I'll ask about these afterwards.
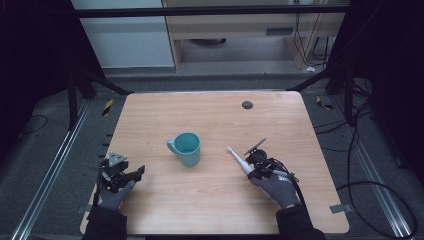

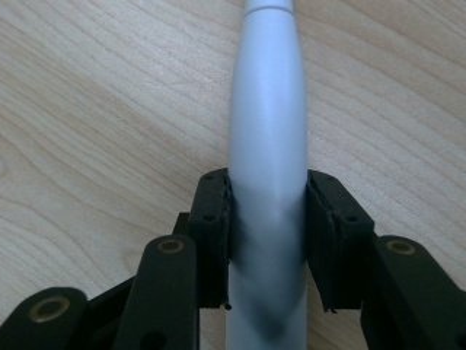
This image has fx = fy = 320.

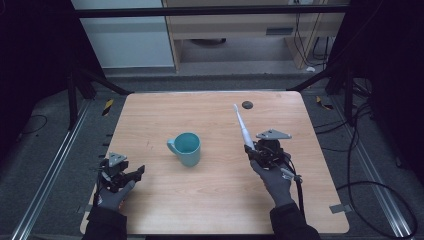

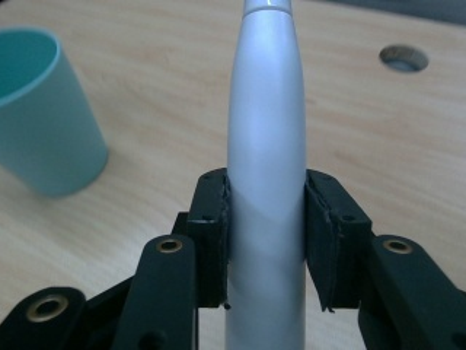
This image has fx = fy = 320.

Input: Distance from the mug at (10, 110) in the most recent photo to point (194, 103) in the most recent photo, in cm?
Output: 16.2 cm
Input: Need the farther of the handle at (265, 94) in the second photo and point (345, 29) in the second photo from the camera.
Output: point (345, 29) in the second photo
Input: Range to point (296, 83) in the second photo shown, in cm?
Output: 8.6 cm
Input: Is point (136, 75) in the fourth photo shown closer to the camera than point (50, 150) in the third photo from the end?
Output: no
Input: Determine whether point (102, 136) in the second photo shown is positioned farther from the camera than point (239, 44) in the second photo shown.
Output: yes
